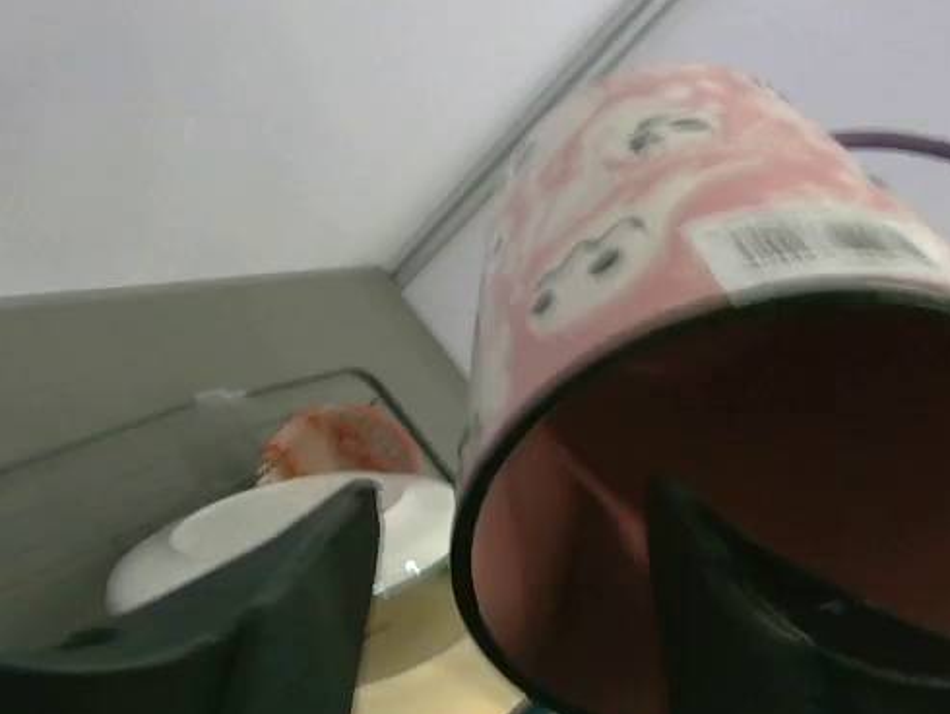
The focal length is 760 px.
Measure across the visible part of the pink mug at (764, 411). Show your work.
True size ≈ 9.1 cm
Opposite edges: (519, 684), (928, 230)
Size in the image = √((928 − 519)² + (684 − 230)²) = 611 px
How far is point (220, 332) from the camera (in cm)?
66.2
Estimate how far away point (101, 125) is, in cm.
46.4
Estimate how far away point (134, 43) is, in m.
0.430
